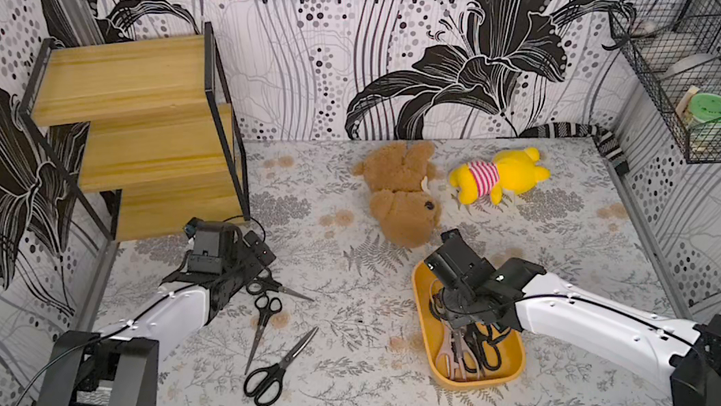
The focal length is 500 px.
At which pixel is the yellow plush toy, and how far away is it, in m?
(470, 181), 1.073 m
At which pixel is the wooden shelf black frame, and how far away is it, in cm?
(162, 155), 98.8 cm
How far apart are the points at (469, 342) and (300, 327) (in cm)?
30.8
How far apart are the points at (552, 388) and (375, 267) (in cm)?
38.4
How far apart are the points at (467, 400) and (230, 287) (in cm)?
44.7
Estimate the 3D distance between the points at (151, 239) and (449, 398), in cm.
67.7
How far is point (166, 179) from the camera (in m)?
0.96
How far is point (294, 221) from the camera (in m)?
1.09
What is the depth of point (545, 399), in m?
0.85
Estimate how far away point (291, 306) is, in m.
0.96
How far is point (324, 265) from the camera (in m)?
1.02
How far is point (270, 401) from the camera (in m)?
0.85
